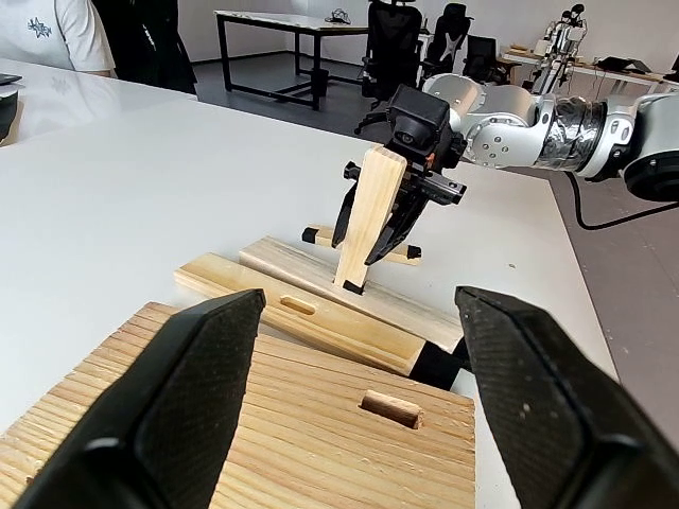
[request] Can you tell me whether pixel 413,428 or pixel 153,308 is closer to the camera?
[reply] Pixel 413,428
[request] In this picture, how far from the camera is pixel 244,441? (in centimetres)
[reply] About 17cm
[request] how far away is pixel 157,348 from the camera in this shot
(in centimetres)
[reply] About 6cm
